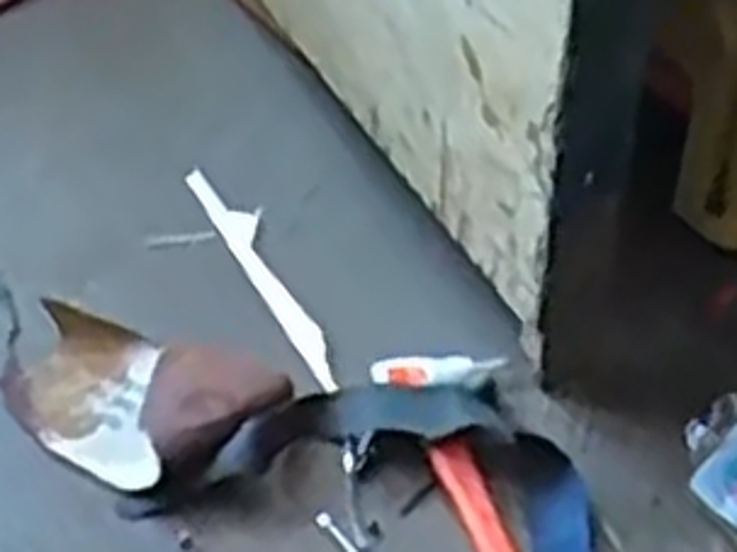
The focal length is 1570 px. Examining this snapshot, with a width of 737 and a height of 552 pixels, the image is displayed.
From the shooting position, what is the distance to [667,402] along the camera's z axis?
988 mm

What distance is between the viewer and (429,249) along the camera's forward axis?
103.5 centimetres

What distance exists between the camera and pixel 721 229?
3.349 ft

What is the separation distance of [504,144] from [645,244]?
20.6 cm

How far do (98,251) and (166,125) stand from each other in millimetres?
119

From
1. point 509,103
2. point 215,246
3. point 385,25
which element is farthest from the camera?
point 215,246

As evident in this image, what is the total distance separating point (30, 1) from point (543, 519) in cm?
58.0

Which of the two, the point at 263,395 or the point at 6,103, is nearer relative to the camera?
the point at 263,395

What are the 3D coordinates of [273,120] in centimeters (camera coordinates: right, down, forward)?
(-6.6, -10.8, 108.2)

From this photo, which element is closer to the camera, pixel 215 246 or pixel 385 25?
pixel 385 25

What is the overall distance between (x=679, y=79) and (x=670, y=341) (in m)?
0.168

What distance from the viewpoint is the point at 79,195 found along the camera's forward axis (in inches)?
41.62

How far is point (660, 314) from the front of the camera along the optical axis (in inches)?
39.85

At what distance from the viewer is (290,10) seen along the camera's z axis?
1.064 m

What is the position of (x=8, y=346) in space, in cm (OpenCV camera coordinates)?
(-22.0, 4.3, 96.5)

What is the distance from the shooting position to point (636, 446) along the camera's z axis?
0.938 meters

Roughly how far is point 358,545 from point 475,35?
0.289 metres

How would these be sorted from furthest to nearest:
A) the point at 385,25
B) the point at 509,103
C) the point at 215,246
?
the point at 215,246 → the point at 385,25 → the point at 509,103

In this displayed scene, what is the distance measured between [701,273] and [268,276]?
28.0 centimetres

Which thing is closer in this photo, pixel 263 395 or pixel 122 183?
pixel 263 395

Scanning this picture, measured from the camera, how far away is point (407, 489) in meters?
0.896

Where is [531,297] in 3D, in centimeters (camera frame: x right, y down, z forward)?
(9.4, 1.3, 90.0)

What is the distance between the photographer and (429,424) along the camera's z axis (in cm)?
90.3
